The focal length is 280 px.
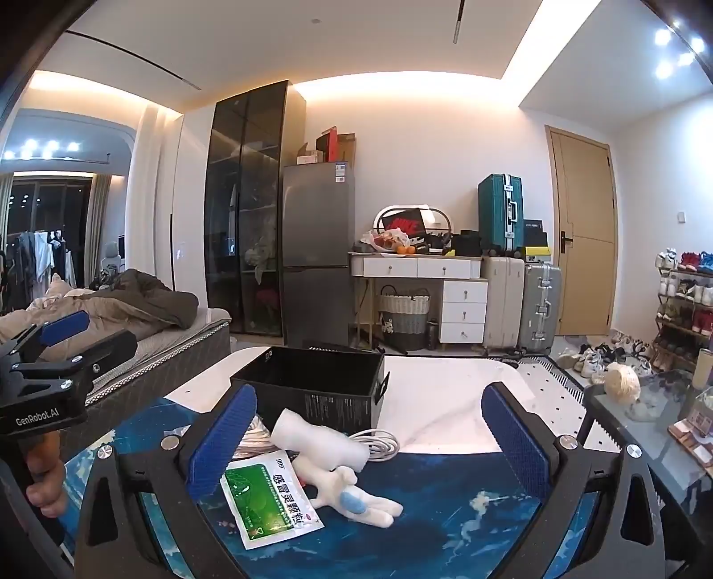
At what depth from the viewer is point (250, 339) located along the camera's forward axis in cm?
209.5

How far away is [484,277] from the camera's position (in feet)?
6.054

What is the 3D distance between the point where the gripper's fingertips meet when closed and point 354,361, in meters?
0.236

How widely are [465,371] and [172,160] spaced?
2.799 meters

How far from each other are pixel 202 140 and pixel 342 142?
1.261m

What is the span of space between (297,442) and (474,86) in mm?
2873

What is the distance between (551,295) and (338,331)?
1629 millimetres

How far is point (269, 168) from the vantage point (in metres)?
1.806

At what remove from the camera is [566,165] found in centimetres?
184.5

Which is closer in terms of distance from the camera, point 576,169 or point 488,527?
point 488,527

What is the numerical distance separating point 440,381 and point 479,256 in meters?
1.654

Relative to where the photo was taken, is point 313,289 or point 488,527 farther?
point 313,289

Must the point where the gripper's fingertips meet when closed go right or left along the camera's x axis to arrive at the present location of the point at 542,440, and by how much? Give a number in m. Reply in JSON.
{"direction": "right", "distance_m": 0.050}

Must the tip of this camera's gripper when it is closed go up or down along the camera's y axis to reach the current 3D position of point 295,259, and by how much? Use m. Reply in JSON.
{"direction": "up", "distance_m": 0.371}

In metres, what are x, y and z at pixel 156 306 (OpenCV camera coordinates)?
(-0.818, -0.007, 0.811)

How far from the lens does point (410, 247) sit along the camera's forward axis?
1895mm

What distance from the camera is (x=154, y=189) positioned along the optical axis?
1.771 meters

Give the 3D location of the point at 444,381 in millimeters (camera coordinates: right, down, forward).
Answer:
(119, 120, 423)

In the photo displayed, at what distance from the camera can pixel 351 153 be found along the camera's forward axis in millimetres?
2051

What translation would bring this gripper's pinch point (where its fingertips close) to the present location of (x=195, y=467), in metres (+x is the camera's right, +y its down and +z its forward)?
(-0.049, 0.007, -0.076)

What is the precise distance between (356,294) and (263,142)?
57.68 inches

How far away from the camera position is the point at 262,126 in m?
1.724

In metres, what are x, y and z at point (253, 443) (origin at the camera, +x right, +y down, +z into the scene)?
(-0.113, 0.131, 0.224)

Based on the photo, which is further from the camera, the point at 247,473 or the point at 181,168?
the point at 181,168

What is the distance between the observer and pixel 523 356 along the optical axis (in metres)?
1.807
